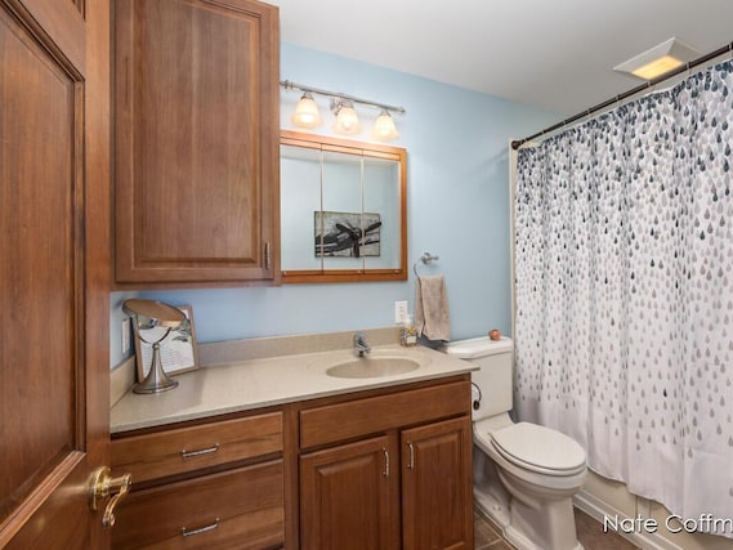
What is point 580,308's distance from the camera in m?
1.88

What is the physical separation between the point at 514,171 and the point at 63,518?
2.49 meters

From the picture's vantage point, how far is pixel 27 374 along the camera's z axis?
0.51 m

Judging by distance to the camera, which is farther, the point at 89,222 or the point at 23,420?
the point at 89,222

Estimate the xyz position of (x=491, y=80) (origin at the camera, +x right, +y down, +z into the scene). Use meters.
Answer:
(0.73, -1.14, 2.11)

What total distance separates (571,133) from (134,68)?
1.99 metres

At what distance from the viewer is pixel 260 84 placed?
1.35 m

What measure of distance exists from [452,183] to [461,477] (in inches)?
61.4

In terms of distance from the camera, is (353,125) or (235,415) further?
(353,125)

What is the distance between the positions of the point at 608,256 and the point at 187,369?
199 cm

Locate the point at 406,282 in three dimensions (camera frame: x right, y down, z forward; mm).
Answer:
(227, 44, 2044)

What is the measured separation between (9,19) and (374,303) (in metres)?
1.66

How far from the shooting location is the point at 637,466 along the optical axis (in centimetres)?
162

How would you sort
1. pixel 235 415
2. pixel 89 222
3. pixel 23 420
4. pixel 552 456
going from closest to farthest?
pixel 23 420 < pixel 89 222 < pixel 235 415 < pixel 552 456

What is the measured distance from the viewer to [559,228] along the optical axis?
2.00m

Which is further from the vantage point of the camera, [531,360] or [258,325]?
[531,360]

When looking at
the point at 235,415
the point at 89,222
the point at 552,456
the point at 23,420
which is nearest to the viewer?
the point at 23,420

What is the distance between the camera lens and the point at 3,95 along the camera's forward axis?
0.46 metres

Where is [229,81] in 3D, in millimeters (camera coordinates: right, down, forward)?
(-498, -704, 1317)

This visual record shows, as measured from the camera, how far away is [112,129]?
1159mm

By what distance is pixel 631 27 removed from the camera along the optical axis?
5.35 feet

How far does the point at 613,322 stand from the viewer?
5.63ft

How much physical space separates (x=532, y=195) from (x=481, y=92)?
2.37ft
